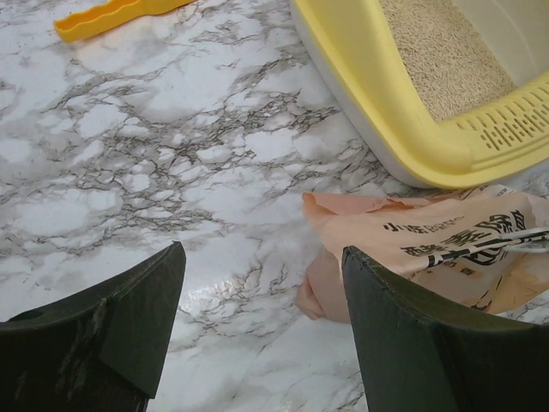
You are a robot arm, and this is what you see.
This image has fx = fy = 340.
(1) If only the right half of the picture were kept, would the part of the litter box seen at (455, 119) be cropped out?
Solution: no
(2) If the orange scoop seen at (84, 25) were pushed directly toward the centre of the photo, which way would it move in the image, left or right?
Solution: right
